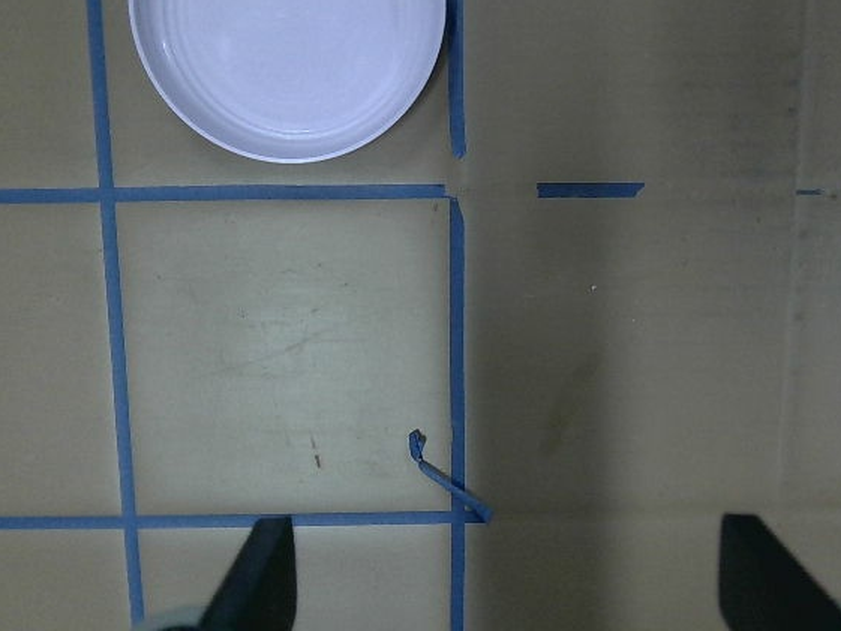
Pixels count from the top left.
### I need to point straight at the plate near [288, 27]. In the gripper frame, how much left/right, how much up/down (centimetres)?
12.4 left, 18.8 up

